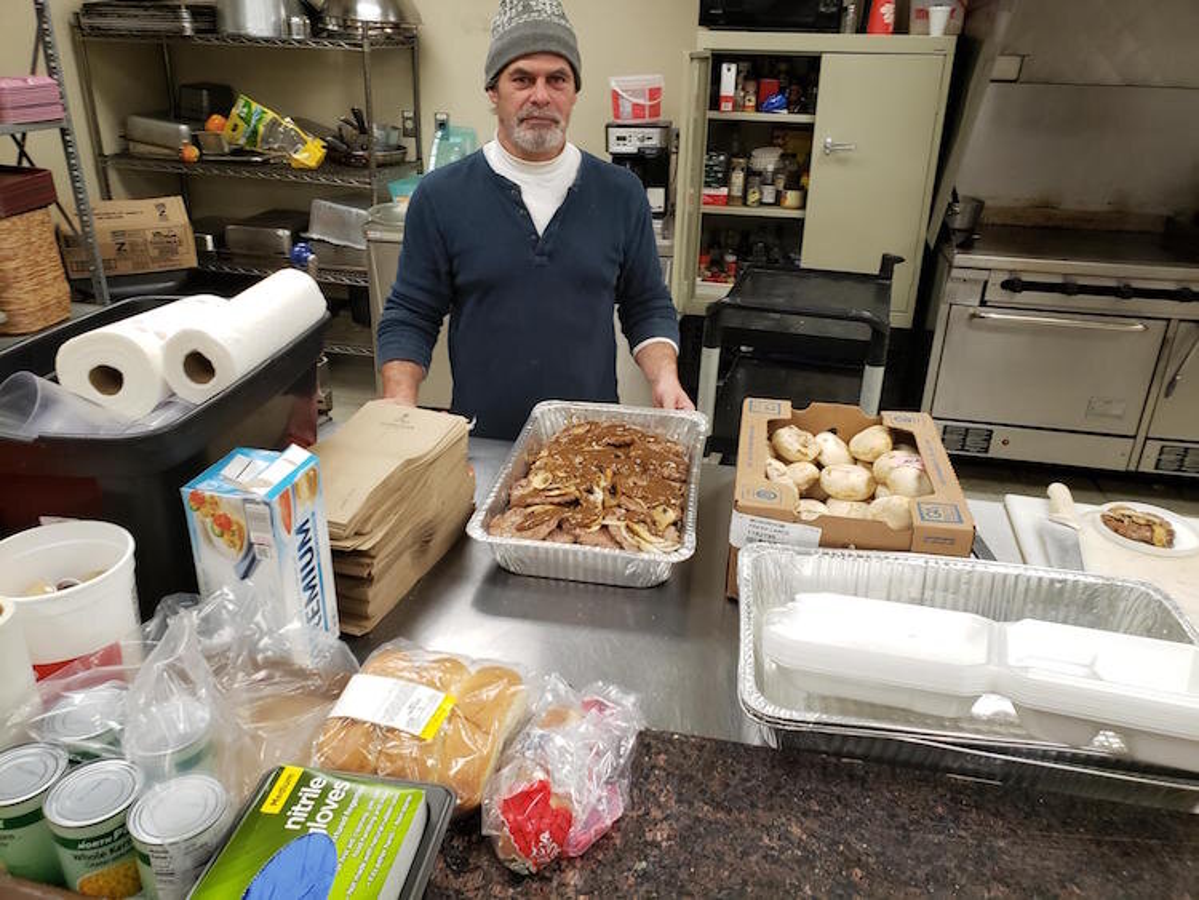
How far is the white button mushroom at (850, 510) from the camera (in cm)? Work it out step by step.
Edges: (826, 507), (869, 511)
Actual size ≈ 6.1 cm
Apparent size = √((869 - 826)² + (511 - 507)²) = 43 px
Focal length ≈ 850 px
Depth = focal length · actual size / apparent size = 850 · 6.1 / 43 = 120.6 cm
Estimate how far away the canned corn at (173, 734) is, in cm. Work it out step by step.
Edges: (122, 738), (213, 738)
Actual size ≈ 7.2 cm
Apparent size = 213 - 122 = 91 px
Depth = focal length · actual size / apparent size = 850 · 7.2 / 91 = 67.3 cm
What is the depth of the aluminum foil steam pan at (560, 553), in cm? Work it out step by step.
Edges: (468, 523), (697, 523)
Actual size ≈ 32.4 cm
Apparent size = 697 - 468 = 229 px
Depth = focal length · actual size / apparent size = 850 · 32.4 / 229 = 120.3 cm
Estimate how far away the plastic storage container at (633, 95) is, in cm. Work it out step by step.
Edges: (610, 98), (663, 98)
Actual size ≈ 21.8 cm
Apparent size = 663 - 610 = 53 px
Depth = focal length · actual size / apparent size = 850 · 21.8 / 53 = 349.6 cm
